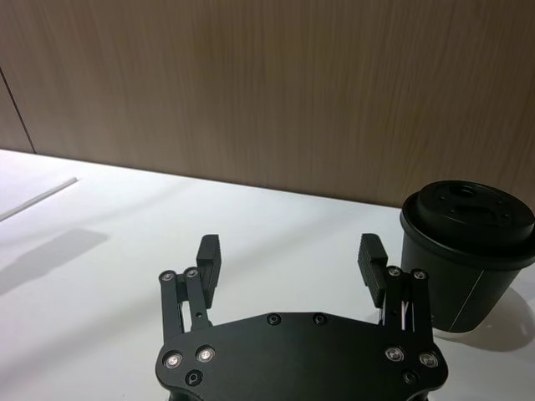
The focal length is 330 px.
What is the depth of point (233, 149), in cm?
45.0
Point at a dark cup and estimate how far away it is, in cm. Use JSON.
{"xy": [469, 236], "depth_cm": 19.9}
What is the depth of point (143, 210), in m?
0.425
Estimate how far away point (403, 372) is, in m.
0.105
